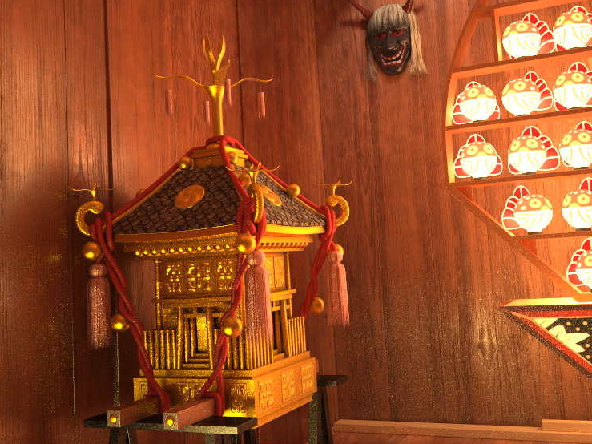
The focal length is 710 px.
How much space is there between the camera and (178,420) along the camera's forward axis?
168cm

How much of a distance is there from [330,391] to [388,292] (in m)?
0.56

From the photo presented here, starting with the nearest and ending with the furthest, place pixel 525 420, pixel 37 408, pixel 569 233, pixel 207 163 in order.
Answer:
pixel 37 408, pixel 207 163, pixel 569 233, pixel 525 420

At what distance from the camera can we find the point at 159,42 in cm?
242

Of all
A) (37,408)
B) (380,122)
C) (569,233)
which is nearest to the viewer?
(37,408)

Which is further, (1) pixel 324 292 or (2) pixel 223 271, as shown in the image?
(1) pixel 324 292

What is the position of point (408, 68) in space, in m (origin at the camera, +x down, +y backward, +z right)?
(-0.75, -3.43, 0.55)

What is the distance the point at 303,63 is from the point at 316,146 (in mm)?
415

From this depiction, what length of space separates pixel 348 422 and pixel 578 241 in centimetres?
136

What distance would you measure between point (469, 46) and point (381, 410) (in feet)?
5.89

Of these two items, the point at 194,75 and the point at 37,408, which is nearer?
the point at 37,408

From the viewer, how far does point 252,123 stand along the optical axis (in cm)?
295

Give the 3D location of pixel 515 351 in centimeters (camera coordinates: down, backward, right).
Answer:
(58, -318, 99)

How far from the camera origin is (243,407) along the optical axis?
1.84m

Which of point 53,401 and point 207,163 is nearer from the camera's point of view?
point 53,401

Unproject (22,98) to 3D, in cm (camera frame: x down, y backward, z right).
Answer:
(-32, -186, -71)

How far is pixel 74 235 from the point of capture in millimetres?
1997

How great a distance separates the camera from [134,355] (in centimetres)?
218

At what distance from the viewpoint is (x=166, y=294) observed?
6.63 ft

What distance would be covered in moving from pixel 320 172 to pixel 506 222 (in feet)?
3.80

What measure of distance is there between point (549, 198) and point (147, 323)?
1.87 metres

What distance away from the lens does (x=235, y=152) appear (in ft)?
6.85

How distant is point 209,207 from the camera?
74.6 inches
